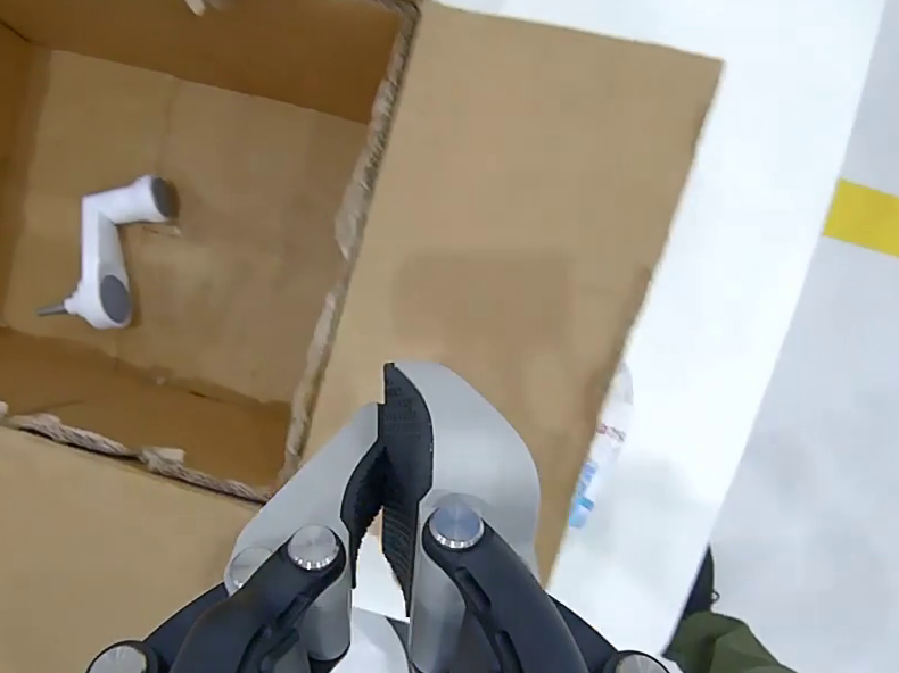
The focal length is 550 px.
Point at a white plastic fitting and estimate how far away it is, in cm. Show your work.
Location: (100, 297)
Opposite edges: (85, 320), (141, 176)
Size in pixels = √((141 - 85)² + (320 - 176)²) = 155 px
True size ≈ 10.7 cm
Depth = focal length · true size / size in pixels = 550 · 10.7 / 155 = 38.0 cm
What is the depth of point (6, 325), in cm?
41.6
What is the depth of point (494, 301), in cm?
22.8
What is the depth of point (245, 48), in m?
0.298
